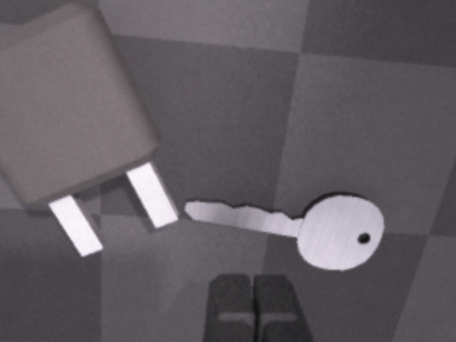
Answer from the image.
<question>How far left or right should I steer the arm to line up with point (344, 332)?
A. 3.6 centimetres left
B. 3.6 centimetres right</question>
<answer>B</answer>
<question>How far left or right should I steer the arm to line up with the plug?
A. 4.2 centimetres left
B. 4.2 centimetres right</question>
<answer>A</answer>
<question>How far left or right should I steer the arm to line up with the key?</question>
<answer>2.0 centimetres right.</answer>
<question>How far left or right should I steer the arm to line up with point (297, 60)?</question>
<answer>1.2 centimetres right.</answer>
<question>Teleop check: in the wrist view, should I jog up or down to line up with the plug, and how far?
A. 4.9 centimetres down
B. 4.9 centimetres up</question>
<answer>B</answer>
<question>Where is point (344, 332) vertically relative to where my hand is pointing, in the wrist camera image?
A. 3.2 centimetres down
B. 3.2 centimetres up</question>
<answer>A</answer>
